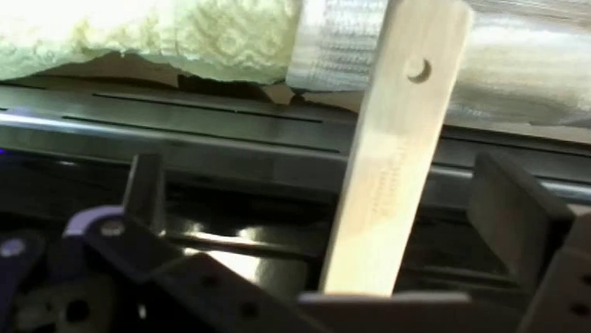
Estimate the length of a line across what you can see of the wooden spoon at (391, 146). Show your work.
True size ≈ 2.5 cm
Edge pixels: (354, 136), (433, 157)
Size in the image = √((433 - 354)² + (157 - 136)²) = 82 px
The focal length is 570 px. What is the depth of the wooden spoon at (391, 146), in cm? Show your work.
Distance from the camera = focal length · true size / size in the image = 570 · 2.5 / 82 = 17.4 cm
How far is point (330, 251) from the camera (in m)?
0.197
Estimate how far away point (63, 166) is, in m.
0.210
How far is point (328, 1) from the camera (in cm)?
25.1
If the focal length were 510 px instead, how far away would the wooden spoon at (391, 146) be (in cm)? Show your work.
Distance from the camera = focal length · true size / size in the image = 510 · 2.5 / 82 = 15.5 cm
